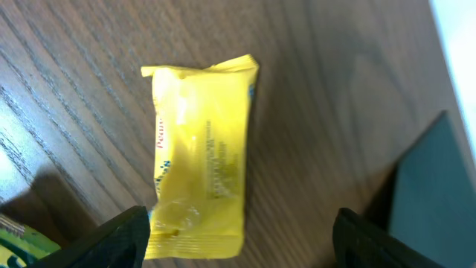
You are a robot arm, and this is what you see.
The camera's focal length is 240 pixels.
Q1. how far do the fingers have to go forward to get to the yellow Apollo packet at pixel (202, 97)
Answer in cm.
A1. 4.6 centimetres.

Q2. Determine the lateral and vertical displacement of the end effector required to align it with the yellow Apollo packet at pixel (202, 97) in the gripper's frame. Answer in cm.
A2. Left by 1.8 centimetres and up by 3.6 centimetres.

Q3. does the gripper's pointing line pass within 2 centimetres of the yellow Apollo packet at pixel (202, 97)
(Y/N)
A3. N.

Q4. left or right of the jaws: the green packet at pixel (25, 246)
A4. Left.

